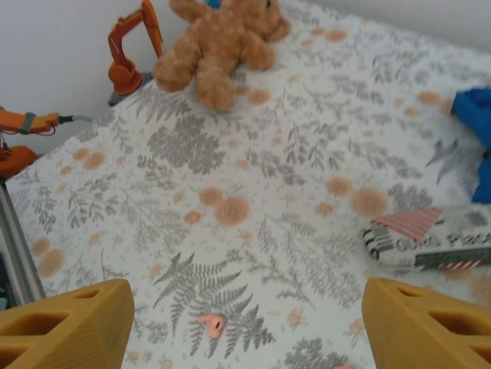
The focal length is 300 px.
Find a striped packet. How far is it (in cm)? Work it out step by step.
Position in the image: (426, 238)
Edge pixels: (426, 208), (427, 269)
Size in the image = √((427 - 426)² + (269 - 208)²) = 61 px
True size ≈ 6.5 cm
Distance = focal length · true size / size in the image = 300 · 6.5 / 61 = 32.0 cm
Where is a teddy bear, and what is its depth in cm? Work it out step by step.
Position in the image: (222, 38)
Edge pixels: (178, 39), (274, 62)
Size in the image = √((274 - 178)² + (62 - 39)²) = 99 px
True size ≈ 17.4 cm
Distance = focal length · true size / size in the image = 300 · 17.4 / 99 = 52.7 cm
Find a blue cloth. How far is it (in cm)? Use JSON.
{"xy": [476, 127], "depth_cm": 35.4}
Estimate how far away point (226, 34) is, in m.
0.533
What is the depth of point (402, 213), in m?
0.331
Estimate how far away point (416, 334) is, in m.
0.067
